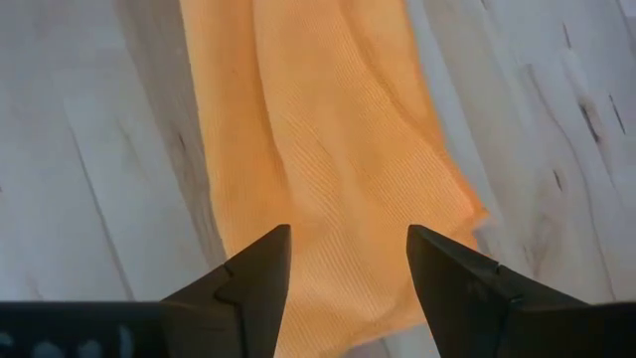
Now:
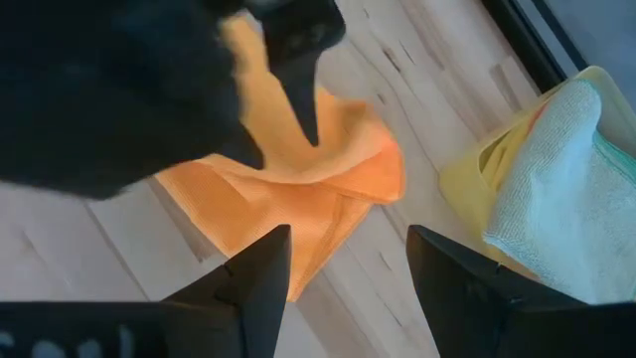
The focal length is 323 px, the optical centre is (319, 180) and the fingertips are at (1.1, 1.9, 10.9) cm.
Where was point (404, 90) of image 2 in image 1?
[600, 176]
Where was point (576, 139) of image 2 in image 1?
out of view
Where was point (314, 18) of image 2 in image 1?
out of view
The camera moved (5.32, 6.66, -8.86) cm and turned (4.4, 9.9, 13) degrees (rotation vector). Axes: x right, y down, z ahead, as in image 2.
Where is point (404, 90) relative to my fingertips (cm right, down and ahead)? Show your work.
Same point in image 1: (600, 176)
Lens distortion: small
With the camera's turn undone = (600, 176) rotated by (-4.4, -9.9, -13) degrees = (509, 150)
Parallax in x = 509 - 404 = 105 px
Pixels from centre = 509 - 319 = 190 px
Depth = (focal length * move right - pixels from centre * move ahead) / parallax = (323 * 5.32 - 190 * (-8.86)) / 105 = (1718.36 - (-1683.4)) / 105 = 3401.76 / 105 = 32.4 cm
Right of the camera = (x - centre x) * depth / focal length = (404 - 319) * 32.4 / 323 = 8.5 cm
Down from the camera = (y - centre y) * depth / focal length = (90 - 180) * 32.4 / 323 = -9.0 cm
Offset = (right, down, depth) - fingertips = (8.5, -9.0, 32.4) - (1.1, 1.9, 10.9) = (7.4, -10.9, 21.5) cm
Between the fingers? no
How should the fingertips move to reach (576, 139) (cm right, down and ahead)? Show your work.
Same point in image 1: out of view, so can't triangulate
Depth by eye ~ 26.4 cm
Right of the camera ~ 21.3 cm
Down from the camera ~ -3.4 cm
Offset = (right, down, depth) - fingertips = (21.3, -3.4, 26.4) - (1.1, 1.9, 10.9) = (20.2, -5.3, 15.5) cm
Between the fingers? no
